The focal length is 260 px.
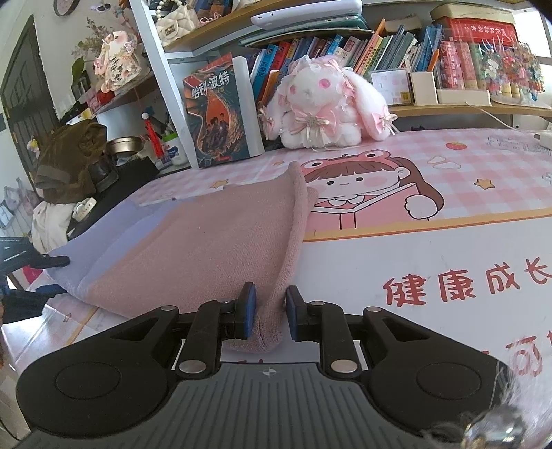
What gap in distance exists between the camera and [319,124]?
0.407 meters

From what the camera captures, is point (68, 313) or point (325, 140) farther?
point (325, 140)

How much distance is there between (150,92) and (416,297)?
1086mm

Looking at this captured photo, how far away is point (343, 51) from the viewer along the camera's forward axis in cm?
43.9

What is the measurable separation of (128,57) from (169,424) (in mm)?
766

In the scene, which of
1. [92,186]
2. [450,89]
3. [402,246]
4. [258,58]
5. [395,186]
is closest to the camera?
[402,246]

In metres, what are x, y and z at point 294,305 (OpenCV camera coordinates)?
(0.011, 0.031, 0.103)

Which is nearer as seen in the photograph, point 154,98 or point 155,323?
point 155,323

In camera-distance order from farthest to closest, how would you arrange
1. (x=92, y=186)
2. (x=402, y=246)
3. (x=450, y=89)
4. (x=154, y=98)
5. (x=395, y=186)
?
(x=154, y=98)
(x=92, y=186)
(x=450, y=89)
(x=395, y=186)
(x=402, y=246)

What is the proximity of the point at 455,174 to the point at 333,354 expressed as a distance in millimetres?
284

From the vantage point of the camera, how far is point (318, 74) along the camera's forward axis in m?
0.365

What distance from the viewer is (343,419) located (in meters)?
0.040

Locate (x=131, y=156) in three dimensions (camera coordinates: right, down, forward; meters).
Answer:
(-0.456, -0.248, 0.754)

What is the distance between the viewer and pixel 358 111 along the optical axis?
0.374 m

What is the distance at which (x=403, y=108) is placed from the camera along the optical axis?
16.53 inches

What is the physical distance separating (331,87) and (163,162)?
21.84 inches

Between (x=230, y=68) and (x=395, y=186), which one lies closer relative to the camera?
(x=395, y=186)

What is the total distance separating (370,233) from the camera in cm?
20.3

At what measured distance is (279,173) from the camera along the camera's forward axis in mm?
391

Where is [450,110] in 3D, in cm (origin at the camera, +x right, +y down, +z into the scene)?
(35.6, -23.4, 37.0)

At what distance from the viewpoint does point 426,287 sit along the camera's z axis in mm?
138

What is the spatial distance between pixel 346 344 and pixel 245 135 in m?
0.472

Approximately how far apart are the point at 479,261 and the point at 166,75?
663 mm
